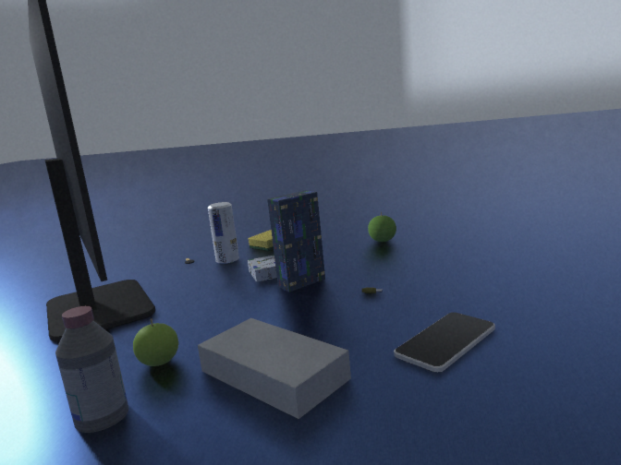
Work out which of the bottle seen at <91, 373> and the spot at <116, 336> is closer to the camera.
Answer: bottle seen at <91, 373>
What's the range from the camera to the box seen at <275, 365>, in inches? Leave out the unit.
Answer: 22
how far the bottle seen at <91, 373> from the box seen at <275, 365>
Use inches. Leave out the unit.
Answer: 8
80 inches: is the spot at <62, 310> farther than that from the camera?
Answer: no
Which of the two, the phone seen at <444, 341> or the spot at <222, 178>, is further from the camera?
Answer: spot at <222, 178>
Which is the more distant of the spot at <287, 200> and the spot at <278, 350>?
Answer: spot at <287, 200>
